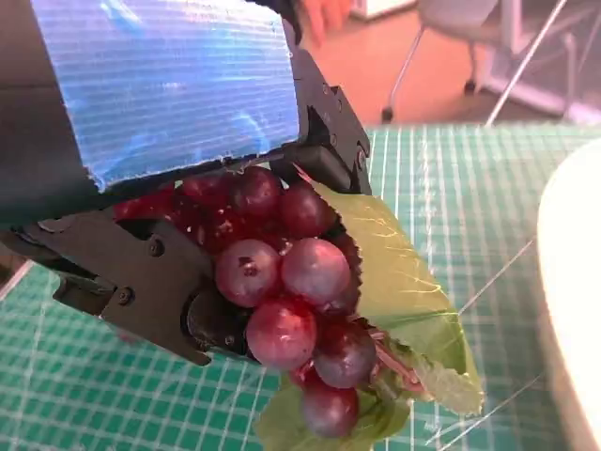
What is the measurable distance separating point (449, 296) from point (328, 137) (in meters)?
0.117

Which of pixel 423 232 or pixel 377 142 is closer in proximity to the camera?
pixel 423 232

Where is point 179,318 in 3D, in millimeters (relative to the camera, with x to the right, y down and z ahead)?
(-27, 21, 84)

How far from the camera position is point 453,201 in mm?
239

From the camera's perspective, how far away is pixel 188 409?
0.541 feet

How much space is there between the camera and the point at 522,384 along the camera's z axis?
0.154 metres

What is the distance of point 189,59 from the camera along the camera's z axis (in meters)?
0.061

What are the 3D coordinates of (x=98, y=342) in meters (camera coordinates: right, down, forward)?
(-0.108, 0.062, 0.197)

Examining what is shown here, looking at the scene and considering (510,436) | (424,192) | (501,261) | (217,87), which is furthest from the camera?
(424,192)

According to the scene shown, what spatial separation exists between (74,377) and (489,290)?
216mm

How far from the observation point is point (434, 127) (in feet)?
1.006

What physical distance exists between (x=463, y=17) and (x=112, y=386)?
4.962ft

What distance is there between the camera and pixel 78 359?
0.627 ft

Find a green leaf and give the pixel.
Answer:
(394, 282)

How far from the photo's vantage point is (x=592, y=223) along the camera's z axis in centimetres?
18.4

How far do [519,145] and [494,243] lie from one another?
111 mm

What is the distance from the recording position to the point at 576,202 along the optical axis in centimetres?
17.1

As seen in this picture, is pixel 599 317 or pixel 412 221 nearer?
pixel 599 317
